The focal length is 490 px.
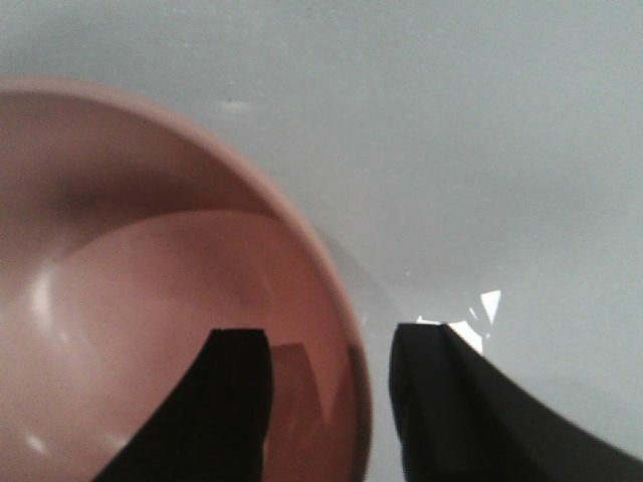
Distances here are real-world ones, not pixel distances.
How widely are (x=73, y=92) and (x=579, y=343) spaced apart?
0.175 meters

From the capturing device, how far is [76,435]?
6.06 inches

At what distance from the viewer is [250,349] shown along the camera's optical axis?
10.2 cm

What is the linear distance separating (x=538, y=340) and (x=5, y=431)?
16.4cm

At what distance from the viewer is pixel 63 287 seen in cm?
15.6

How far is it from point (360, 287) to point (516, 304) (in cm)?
4.9

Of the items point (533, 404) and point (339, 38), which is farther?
point (339, 38)

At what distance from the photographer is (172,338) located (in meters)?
0.158

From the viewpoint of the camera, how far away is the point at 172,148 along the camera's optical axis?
0.140 m

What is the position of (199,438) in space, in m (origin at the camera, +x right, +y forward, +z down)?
(-0.019, 0.077, 0.032)

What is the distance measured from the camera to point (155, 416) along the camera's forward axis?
80mm

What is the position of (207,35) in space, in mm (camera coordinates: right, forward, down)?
(-35, 149, -59)

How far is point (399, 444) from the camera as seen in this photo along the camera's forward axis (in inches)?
6.52

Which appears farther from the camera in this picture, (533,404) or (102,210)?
(102,210)

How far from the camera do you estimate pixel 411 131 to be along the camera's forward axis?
148 millimetres

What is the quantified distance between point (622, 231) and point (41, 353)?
182 millimetres

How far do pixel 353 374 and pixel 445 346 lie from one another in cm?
6.6

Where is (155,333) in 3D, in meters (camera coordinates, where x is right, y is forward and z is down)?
(-0.055, 0.159, 0.033)

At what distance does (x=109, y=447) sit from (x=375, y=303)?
94mm

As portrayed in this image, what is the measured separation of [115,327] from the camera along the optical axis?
160 millimetres

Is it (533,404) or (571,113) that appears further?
(571,113)
